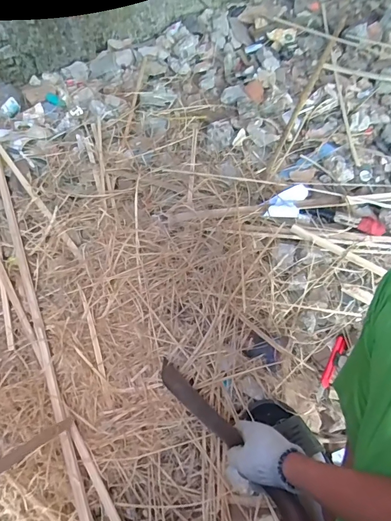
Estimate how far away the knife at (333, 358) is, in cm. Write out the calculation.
Edges: (344, 336), (324, 389)
Physical size parallel to the image plane ≈ 12.7 cm
Apparent size = sqrt((344 - 324)^2 + (389 - 336)^2) = 57 px
Focal length ≈ 370 px
Depth = focal length * physical size / apparent size = 370 * 12.7 / 57 = 82.4 cm
